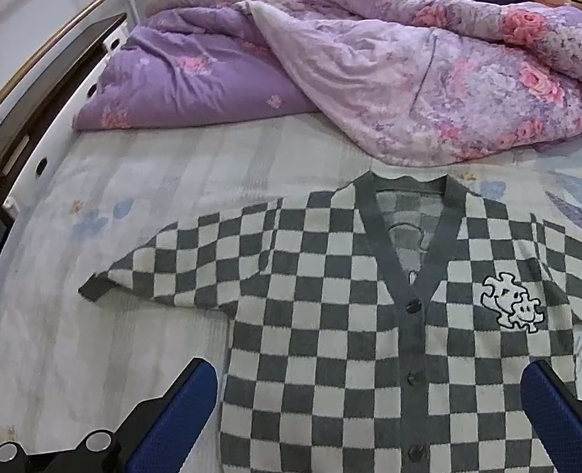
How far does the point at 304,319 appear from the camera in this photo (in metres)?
0.60

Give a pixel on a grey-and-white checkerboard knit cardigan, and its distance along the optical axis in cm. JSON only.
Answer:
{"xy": [368, 353], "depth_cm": 55.6}

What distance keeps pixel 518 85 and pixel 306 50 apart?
1.671ft

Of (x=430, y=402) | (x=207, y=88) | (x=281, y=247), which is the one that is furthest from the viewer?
(x=207, y=88)

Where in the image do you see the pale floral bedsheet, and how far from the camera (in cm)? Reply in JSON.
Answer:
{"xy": [122, 193], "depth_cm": 86.5}

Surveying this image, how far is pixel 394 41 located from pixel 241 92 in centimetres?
40.0

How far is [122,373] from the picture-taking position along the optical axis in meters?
0.61

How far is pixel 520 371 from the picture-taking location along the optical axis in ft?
1.58

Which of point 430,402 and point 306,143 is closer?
point 430,402

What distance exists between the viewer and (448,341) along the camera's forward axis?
539 millimetres

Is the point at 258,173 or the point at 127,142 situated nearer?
the point at 258,173

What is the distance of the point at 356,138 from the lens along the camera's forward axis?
32.67 inches

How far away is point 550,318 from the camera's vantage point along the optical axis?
1.687 feet

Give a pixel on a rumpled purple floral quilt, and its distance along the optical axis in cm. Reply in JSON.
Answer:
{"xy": [398, 64], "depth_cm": 80.3}

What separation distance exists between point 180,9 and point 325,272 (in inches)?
45.84

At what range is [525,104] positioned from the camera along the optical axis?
674 mm

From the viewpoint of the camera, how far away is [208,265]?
2.316 ft

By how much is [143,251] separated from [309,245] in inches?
12.59

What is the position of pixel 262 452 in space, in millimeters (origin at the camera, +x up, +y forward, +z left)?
(-312, 490, 55)

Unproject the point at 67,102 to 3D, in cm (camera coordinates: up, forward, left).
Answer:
(72.4, 170.8, 125.4)
